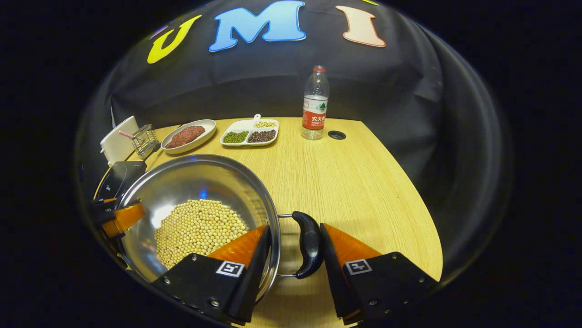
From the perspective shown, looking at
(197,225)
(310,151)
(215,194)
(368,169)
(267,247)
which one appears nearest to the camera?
(267,247)

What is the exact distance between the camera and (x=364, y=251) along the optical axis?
8.2 centimetres

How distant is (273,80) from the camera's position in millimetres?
411

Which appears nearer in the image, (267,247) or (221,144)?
(267,247)

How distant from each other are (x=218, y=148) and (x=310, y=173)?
258 mm

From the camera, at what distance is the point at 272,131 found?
39.6 centimetres

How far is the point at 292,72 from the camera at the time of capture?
1.285 feet

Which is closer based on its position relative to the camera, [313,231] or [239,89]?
[313,231]

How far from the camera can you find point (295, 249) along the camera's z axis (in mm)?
165

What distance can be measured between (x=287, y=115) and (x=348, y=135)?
0.780 ft

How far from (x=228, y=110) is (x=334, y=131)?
39.9 centimetres

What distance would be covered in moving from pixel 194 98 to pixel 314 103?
0.485m

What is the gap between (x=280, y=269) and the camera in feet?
0.463

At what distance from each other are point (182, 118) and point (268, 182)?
58.3 cm

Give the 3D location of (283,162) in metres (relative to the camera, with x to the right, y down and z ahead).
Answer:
(-0.017, -0.012, 0.308)

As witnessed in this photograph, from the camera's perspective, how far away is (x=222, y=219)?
7.29 inches

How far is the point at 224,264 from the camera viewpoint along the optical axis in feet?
0.209

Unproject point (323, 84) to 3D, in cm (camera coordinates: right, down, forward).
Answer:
(7.6, -22.4, 28.9)

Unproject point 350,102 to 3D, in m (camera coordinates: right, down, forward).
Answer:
(0.215, -0.272, 0.458)

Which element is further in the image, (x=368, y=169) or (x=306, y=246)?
(x=368, y=169)

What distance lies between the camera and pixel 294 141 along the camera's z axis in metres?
0.377

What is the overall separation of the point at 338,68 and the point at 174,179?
0.571m

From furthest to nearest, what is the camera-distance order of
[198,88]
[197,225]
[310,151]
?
1. [198,88]
2. [310,151]
3. [197,225]
